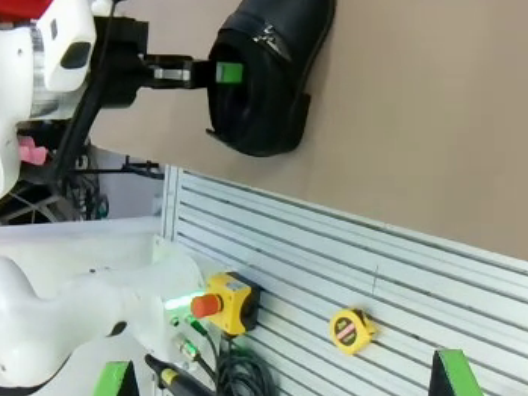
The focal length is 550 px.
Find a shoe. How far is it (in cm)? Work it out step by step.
Location: (277, 32)
Endpoints: (225, 20), (320, 45)
Apparent span = √((320 - 225)² + (45 - 20)²) = 98 px
Physical span ≈ 10.2 cm
Distance = focal length · physical span / apparent span = 550 · 10.2 / 98 = 57.2 cm
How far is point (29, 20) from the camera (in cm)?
164.8
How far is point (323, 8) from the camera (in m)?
0.541
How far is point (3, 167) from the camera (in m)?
0.436
